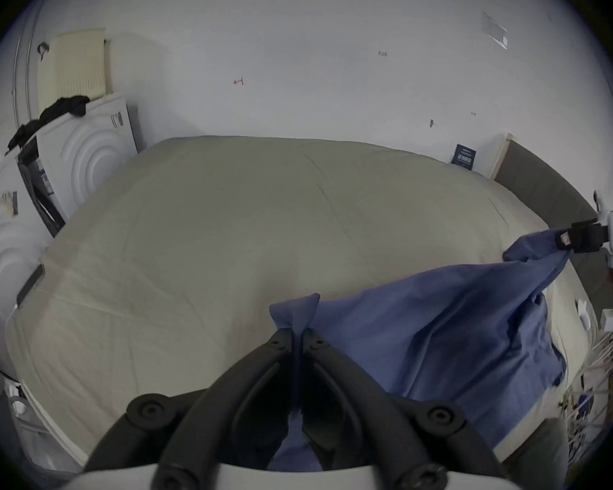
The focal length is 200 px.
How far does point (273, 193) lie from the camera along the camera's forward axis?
0.45m

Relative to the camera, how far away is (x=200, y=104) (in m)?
0.76

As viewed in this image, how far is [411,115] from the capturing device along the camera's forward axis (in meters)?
0.80

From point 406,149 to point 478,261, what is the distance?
0.81 m

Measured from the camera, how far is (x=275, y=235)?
13.79 inches

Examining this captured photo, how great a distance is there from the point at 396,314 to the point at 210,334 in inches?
8.65

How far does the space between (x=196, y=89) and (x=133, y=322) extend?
1.04 metres

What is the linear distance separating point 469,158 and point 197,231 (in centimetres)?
143.5

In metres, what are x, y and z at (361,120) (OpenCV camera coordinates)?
(0.267, -0.597, 0.840)

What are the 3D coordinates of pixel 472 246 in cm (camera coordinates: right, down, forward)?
(40.0, 0.4, 38.3)

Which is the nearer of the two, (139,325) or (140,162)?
(139,325)

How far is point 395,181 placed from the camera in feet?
1.86

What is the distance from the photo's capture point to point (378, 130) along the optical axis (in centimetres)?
86.8

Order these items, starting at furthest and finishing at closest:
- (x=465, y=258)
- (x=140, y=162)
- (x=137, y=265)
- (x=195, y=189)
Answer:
(x=140, y=162), (x=195, y=189), (x=465, y=258), (x=137, y=265)

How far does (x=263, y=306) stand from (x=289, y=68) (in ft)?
3.15

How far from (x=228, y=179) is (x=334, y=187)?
0.908ft

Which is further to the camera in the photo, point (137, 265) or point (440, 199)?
point (440, 199)

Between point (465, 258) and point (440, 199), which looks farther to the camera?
point (440, 199)

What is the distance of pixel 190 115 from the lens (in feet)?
2.59

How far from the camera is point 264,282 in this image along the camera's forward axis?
28.1 centimetres

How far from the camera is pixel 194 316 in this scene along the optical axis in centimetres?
23.2

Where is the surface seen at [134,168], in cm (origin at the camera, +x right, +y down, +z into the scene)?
(-65.7, -29.7, 55.4)

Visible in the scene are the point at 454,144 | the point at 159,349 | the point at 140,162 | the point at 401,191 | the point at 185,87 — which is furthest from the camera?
the point at 454,144
